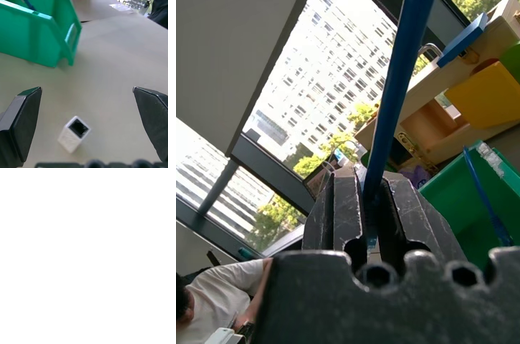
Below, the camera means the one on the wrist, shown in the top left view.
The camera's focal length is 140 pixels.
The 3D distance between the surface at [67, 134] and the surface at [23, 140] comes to 6 centimetres.
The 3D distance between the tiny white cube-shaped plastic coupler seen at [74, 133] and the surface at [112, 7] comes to 46 centimetres.
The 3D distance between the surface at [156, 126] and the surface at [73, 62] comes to 14 centimetres.
